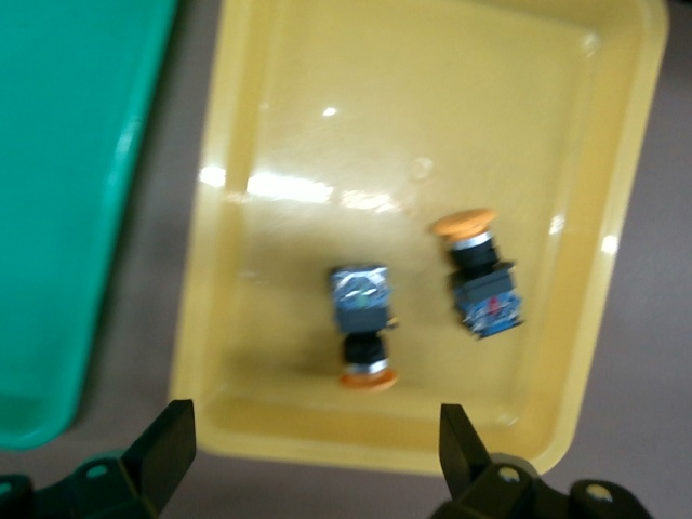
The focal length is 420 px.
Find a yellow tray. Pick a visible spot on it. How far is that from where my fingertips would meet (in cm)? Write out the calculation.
Where the fingertips would meet: at (321, 413), depth: about 16.4 cm
Yellow tray: at (323, 130), depth: about 27.0 cm
Forward = object depth - fingertip depth = 27.0 - 16.4 = 10.6 cm
Right of the fingertips: about -0.5 cm
Down from the fingertips: about -14.4 cm
Distance = sqrt(forward^2 + right^2 + down^2) = sqrt(10.6^2 + (-0.5)^2 + (-14.4)^2) = 17.9 cm
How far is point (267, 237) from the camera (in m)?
0.27
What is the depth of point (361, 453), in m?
0.27
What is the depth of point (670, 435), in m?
0.32
